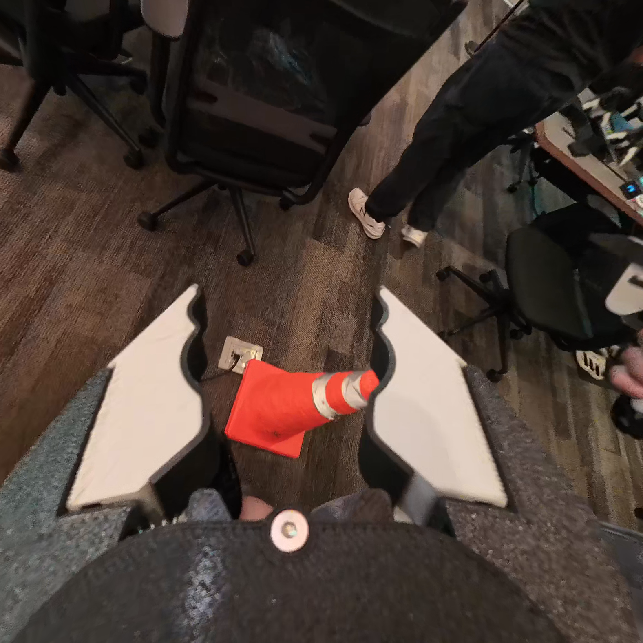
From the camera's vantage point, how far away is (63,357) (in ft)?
3.13

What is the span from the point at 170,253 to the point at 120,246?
17.0cm

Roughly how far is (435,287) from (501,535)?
197.8 centimetres

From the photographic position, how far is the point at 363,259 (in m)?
1.72

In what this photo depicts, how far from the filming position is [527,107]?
3.706 ft

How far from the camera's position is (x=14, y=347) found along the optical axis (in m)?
0.90

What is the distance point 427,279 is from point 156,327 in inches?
76.32

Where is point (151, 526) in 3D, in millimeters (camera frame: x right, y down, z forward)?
(-33, 40, 62)

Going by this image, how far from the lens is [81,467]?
61 mm

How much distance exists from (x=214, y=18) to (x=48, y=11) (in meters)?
0.51

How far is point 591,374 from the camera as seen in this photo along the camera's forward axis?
2.38 meters

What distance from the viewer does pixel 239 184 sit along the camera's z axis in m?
1.03

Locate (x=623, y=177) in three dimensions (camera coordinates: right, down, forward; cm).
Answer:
(142.9, -69.1, 169.5)

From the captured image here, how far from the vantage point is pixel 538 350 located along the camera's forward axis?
2.24 metres

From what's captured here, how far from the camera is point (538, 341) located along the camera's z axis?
2.27 metres

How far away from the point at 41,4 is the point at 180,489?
1.10 meters

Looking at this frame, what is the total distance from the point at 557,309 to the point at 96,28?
1.91 m

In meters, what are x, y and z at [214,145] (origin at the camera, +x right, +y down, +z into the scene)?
(-0.309, -0.502, 0.903)
